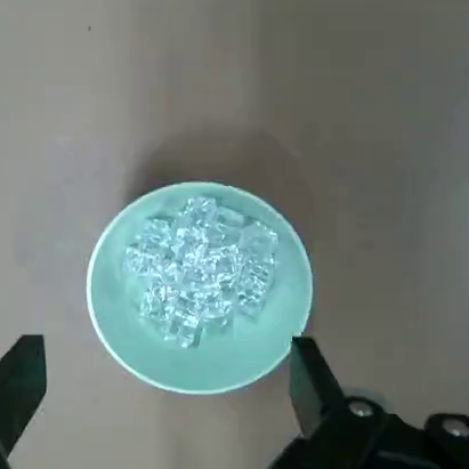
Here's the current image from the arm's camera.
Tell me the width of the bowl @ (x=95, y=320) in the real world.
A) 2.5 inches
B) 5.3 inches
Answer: B
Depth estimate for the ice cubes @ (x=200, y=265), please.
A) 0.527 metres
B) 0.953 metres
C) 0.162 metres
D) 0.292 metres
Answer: D
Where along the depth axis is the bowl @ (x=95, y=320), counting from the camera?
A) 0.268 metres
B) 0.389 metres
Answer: A
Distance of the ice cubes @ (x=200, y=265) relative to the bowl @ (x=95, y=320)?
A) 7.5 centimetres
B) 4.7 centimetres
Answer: A
